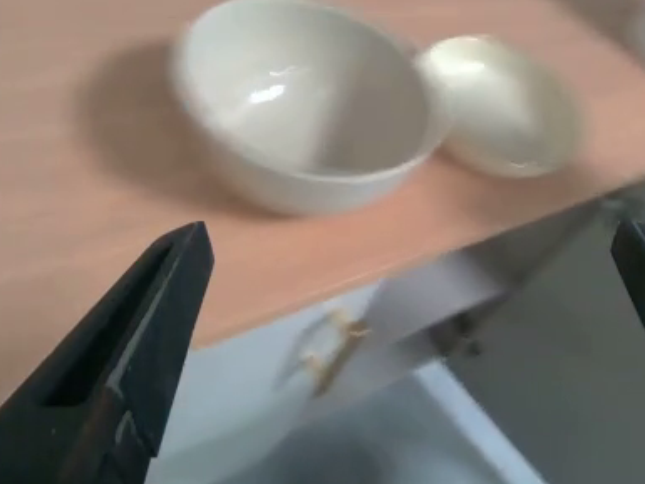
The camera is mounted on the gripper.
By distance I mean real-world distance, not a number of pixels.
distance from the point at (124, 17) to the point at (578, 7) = 48.4 centimeters
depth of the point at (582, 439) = 83.0 centimeters
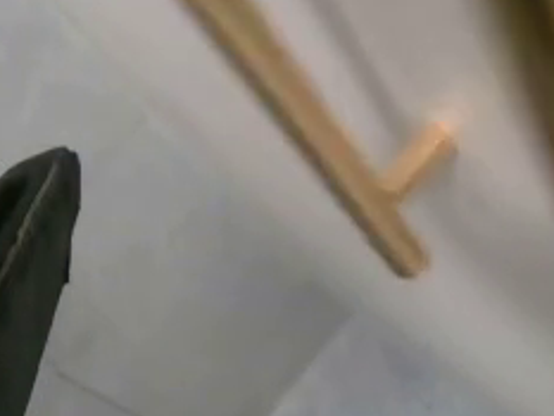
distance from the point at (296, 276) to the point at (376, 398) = 14.6 centimeters
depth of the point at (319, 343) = 81.8 centimeters
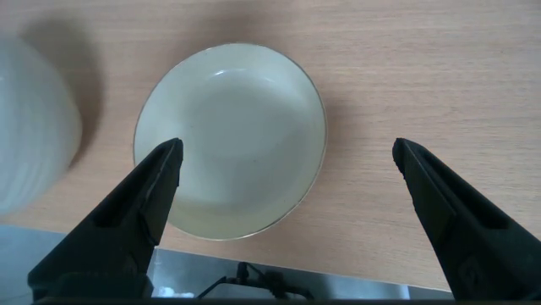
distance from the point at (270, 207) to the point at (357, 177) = 6.9 centimeters
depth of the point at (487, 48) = 21.8 centimeters
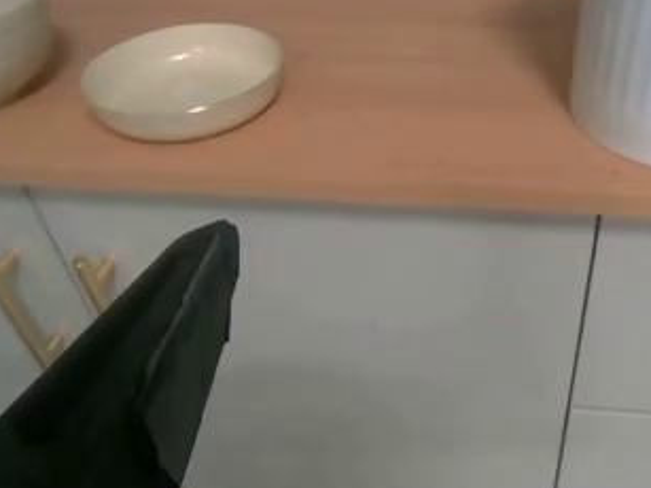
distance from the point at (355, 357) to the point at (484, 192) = 20.4 centimeters
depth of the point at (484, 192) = 37.4 centimeters
